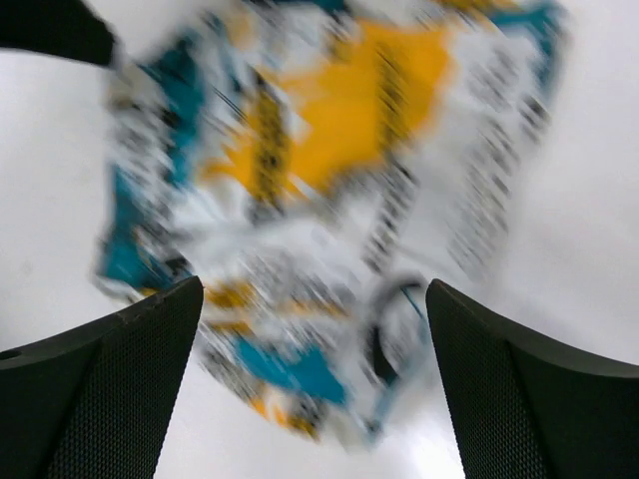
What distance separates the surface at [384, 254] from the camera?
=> roughly 24.1 cm
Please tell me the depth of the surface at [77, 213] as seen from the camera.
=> roughly 32.8 cm
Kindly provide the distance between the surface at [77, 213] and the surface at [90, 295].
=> roughly 7.2 cm
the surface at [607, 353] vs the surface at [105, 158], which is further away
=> the surface at [105, 158]
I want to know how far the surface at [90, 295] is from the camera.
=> roughly 33.5 cm
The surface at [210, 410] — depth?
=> roughly 32.2 cm
